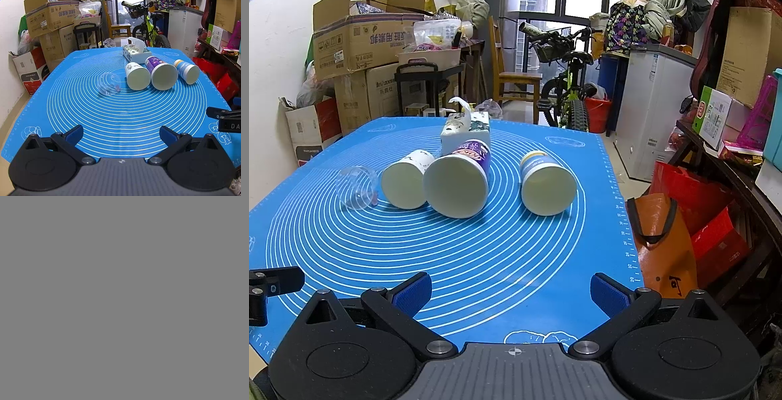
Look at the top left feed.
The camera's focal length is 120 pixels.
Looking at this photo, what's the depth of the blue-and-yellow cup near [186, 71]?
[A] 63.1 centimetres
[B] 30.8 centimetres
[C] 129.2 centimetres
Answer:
B
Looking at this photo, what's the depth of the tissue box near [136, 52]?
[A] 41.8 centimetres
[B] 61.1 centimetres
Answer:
A
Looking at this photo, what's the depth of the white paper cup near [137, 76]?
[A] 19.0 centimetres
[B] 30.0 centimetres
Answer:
B
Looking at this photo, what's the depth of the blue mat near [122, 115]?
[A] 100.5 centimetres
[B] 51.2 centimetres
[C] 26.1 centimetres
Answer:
C
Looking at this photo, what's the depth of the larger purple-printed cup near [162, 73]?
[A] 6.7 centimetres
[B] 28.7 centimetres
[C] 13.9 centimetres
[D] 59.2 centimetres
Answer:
B
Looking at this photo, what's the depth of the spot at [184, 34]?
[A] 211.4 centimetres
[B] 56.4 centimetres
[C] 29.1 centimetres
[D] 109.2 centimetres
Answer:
D
